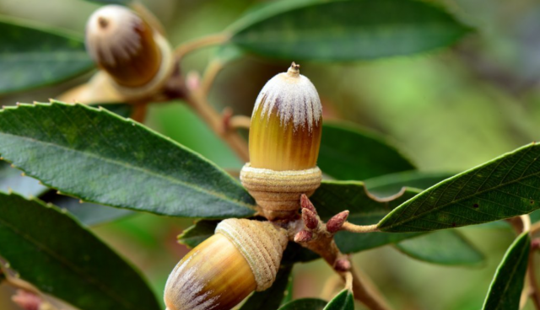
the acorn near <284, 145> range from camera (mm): 137
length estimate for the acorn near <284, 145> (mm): 24
